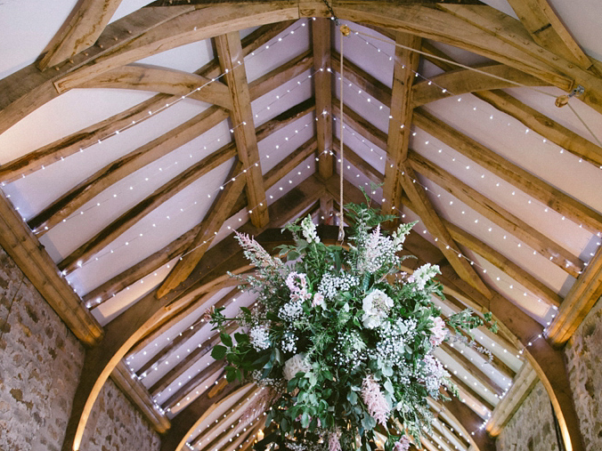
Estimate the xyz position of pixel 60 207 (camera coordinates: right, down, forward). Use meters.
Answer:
(-1.73, -0.13, 4.15)

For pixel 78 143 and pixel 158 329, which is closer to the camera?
pixel 78 143

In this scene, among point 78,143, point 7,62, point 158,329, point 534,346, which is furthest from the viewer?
point 158,329

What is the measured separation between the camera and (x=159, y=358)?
20.7 feet

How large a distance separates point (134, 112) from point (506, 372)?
466cm

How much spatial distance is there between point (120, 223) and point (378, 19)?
2.65 meters

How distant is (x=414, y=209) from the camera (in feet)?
18.6

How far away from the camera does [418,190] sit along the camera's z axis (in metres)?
5.25

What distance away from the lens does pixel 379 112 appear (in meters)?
5.08

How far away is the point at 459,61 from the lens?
4000 millimetres

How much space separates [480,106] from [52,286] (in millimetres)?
3567

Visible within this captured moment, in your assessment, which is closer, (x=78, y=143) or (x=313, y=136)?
(x=78, y=143)

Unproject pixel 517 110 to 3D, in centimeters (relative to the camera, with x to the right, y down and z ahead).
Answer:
(149, -79, 378)

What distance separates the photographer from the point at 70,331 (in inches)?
194

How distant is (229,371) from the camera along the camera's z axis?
2.07m

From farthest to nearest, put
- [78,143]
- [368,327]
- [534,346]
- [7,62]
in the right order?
[534,346], [78,143], [7,62], [368,327]

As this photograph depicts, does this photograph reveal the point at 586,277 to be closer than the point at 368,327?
No

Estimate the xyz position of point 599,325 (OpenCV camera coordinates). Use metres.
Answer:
(2.30, 0.77, 4.16)

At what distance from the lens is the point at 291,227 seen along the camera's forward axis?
2.43m

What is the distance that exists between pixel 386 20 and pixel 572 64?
43.9 inches

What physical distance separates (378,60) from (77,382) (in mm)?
3790

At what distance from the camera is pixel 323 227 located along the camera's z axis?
577cm

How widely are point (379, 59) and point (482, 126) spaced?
3.41ft
